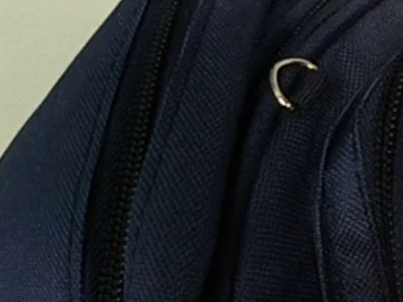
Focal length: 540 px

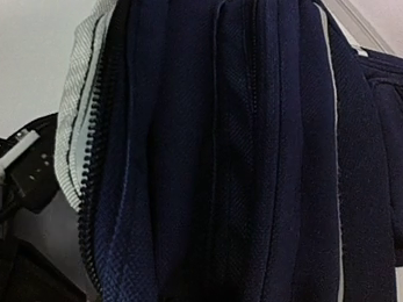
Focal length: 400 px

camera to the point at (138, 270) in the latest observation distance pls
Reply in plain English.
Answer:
Somewhere near 8.8 cm.
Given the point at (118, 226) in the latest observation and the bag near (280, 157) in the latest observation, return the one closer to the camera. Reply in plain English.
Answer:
I'd say the point at (118, 226) in the latest observation.
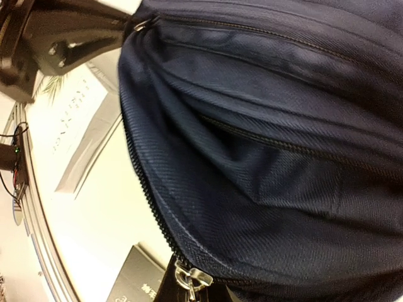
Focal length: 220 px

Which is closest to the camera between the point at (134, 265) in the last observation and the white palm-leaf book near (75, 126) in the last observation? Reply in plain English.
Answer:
The point at (134, 265) in the last observation, I think.
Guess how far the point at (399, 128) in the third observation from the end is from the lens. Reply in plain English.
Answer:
I'd estimate 12.7 cm.
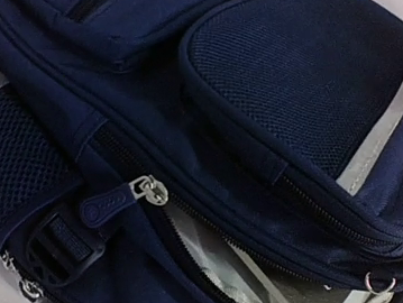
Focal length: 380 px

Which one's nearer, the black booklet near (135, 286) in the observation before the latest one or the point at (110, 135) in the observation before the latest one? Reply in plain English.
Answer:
It's the black booklet near (135, 286) in the observation before the latest one.
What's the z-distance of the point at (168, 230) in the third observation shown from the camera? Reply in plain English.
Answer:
Around 9.7 cm.
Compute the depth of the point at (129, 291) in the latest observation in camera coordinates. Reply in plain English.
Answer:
Roughly 17.7 cm.
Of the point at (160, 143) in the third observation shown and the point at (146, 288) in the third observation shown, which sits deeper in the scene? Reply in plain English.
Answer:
The point at (146, 288) in the third observation shown, by depth.
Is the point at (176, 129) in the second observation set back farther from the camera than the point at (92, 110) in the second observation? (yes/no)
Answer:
Yes
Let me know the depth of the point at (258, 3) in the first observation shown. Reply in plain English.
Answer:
The camera is 13.9 cm from the point at (258, 3) in the first observation shown.
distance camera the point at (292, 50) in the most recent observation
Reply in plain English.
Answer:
18.5 cm or so.
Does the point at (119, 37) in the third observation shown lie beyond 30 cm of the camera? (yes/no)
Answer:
No
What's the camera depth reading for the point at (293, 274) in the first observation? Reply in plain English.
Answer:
Looks like 12.4 cm.
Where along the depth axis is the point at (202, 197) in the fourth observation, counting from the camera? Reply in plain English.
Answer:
I'd say 15.2 cm.
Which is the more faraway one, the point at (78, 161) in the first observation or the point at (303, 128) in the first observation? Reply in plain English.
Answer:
The point at (303, 128) in the first observation is more distant.
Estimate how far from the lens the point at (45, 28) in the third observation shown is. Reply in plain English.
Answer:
Maybe 9.1 cm.
